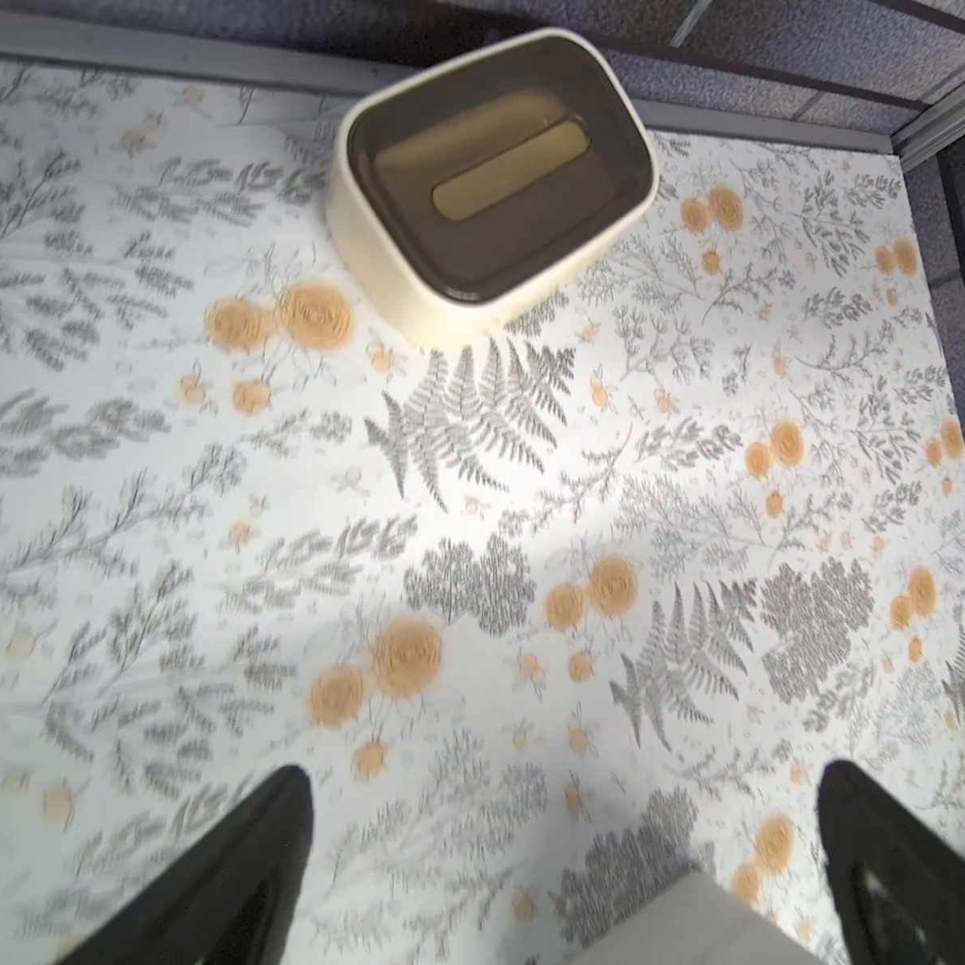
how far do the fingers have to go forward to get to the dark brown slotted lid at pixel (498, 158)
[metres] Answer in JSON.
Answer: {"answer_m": 0.292}
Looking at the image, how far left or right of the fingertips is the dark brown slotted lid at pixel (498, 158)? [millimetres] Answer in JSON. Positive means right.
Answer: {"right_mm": -34}
